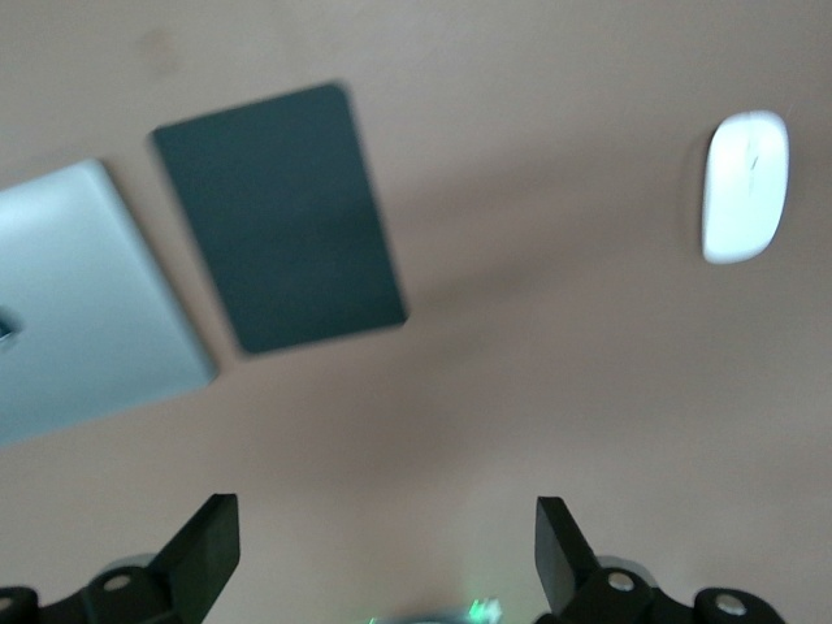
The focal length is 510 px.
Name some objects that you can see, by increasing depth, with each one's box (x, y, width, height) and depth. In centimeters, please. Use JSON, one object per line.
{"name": "white computer mouse", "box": [702, 110, 87, 154], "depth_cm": 38.7}
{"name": "black mouse pad", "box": [152, 84, 254, 268], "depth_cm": 41.5}
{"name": "silver laptop", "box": [0, 160, 216, 286], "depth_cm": 45.0}

